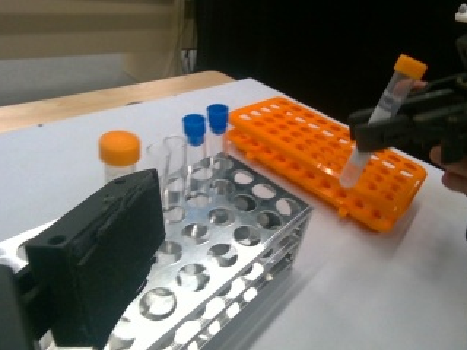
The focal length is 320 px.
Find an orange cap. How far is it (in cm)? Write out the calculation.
Pixel: (118, 142)
Endpoints: (119, 130), (119, 165)
Apparent size = 165 - 130 = 35 px
Real size: about 2.0 cm
Depth = focal length * real size / apparent size = 320 * 2.0 / 35 = 18.3 cm
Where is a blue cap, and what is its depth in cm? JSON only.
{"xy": [194, 127], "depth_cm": 21.9}
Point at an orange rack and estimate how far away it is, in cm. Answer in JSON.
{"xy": [289, 137], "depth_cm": 39.1}
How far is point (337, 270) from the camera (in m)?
0.302
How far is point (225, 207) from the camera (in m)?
0.227
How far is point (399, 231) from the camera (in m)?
0.369
